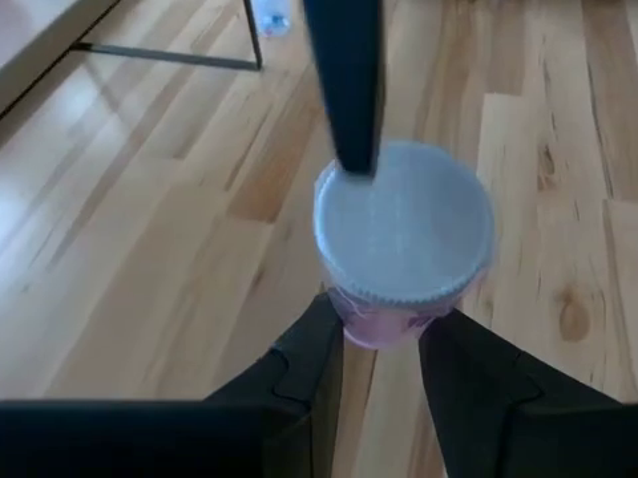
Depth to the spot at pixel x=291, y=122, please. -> around 0.359 metres
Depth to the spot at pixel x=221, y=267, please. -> around 0.288 metres
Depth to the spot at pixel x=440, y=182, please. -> around 0.069 metres
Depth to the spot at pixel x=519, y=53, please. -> around 0.385 metres
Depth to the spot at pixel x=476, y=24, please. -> around 0.416 metres
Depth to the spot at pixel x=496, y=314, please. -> around 0.250 metres
